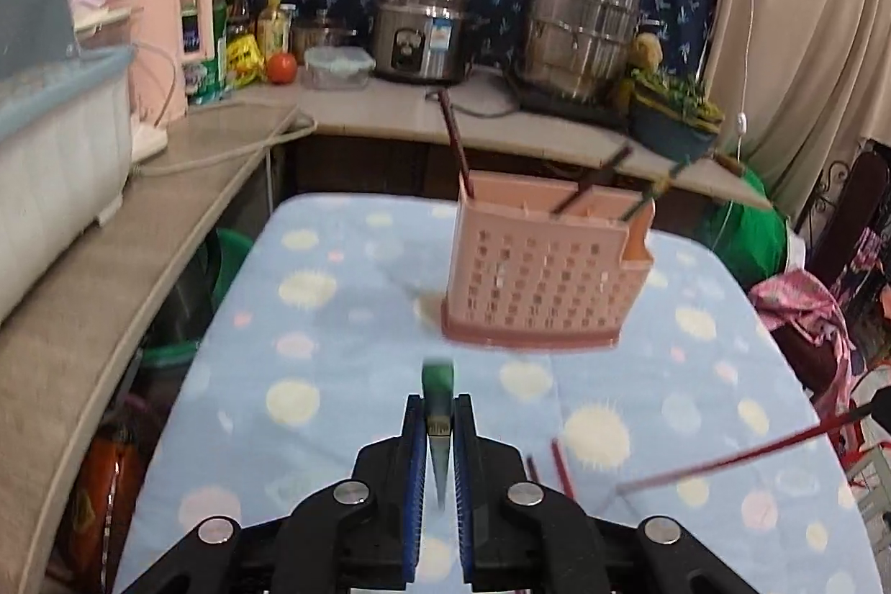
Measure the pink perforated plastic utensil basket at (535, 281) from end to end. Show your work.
True size ≈ 16.0 cm
Endpoints: (540, 349), (559, 181)
Size in the image = √((559 − 540)² + (349 − 181)²) = 169 px
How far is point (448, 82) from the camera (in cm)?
100.0
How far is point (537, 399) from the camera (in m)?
0.38
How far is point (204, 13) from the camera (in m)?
0.56
